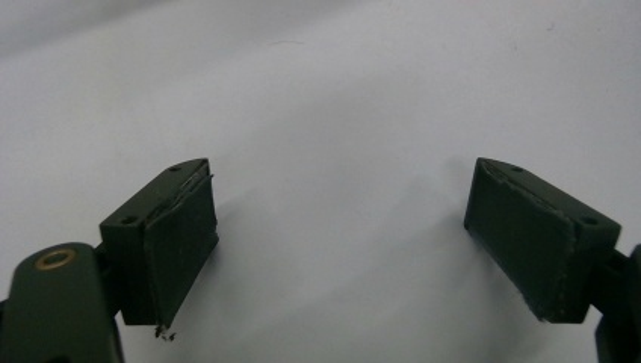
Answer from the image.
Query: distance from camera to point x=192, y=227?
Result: About 7.9 cm from the camera.
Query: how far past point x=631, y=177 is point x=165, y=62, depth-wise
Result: Looks like 3.1 cm.
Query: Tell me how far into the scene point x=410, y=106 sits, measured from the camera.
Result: Somewhere near 12.9 cm.
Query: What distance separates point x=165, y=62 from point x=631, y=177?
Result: It comes to 18.5 cm.
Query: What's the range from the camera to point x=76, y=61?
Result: Looks like 14.5 cm.
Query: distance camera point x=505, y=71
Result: The camera is 13.5 cm from point x=505, y=71.
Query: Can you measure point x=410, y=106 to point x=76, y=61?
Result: Around 14.7 cm, point to point.
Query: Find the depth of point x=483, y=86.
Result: It's about 13.2 cm away.
